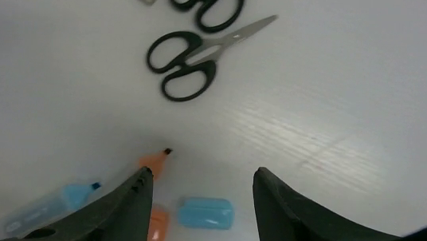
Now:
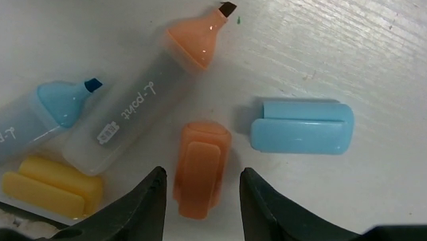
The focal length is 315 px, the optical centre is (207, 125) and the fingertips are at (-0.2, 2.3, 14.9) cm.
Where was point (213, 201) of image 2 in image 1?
out of view
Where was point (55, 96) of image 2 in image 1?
[74, 190]
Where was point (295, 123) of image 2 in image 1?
[202, 209]
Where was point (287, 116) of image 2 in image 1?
[197, 205]
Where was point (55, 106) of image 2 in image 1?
[73, 196]
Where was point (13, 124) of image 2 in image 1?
[48, 204]
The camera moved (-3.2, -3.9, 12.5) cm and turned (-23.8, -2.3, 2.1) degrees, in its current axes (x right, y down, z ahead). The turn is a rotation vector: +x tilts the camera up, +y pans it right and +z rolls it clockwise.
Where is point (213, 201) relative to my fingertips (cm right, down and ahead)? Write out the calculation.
In image 1: out of view, so can't triangulate
Estimated depth ≈ 14.8 cm
Right of the camera = (x − centre x) × depth / focal length = (213 − 207) × 14.8 / 315 = 0.3 cm
Down from the camera = (y − centre y) × depth / focal length = (201 − 125) × 14.8 / 315 = 3.6 cm
From the fingertips = (right, down, depth) − fingertips = (0.3, 3.6, 14.8) − (-0.2, 2.3, 14.9) = (0.5, 1.3, -0.1) cm
Would closing now pinch that exact spot? yes
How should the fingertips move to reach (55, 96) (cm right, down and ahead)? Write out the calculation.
In image 1: (74, 190)
Lens distortion: small
With the camera's turn undone = (74, 190) rotated by (23.8, 2.3, -2.1) degrees = (89, 62)
Disparity in x = 89 − 55 = 34 px
Pixels from centre = 89 − 207 = -118 px
Depth = (focal length × move right − pixels from centre × move ahead) / disparity = (315 × (-3.2) − (-118) × 12.5) / 34 = (-1008 − (-1475)) / 34 = 467 / 34 = 13.7 cm
Right of the camera = (x − centre x) × depth / focal length = (55 − 207) × 13.7 / 315 = -6.6 cm
Down from the camera = (y − centre y) × depth / focal length = (96 − 125) × 13.7 / 315 = -1.3 cm
From the fingertips = (right, down, depth) − fingertips = (-6.6, -1.3, 13.7) − (-0.2, 2.3, 14.9) = (-6.4, -3.6, -1.2) cm
Would closing now pinch that exact spot? no
